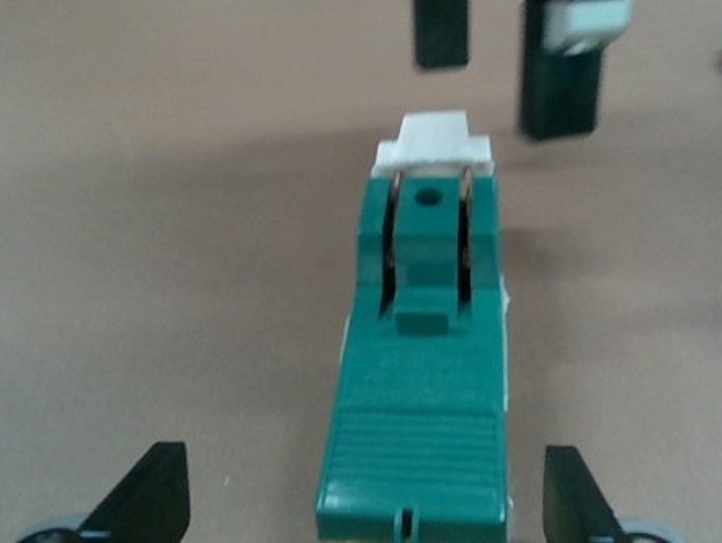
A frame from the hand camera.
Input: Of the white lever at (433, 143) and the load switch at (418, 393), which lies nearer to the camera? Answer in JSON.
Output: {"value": "load switch"}
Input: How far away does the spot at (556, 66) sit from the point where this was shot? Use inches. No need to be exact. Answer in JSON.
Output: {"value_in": 7}
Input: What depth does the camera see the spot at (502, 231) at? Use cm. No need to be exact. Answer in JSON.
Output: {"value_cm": 25}
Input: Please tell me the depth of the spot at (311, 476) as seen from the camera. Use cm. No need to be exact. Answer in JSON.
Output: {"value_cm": 18}
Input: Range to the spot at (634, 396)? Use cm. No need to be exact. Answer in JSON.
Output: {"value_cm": 19}
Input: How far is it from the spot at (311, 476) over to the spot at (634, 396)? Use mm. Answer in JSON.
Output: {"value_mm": 98}
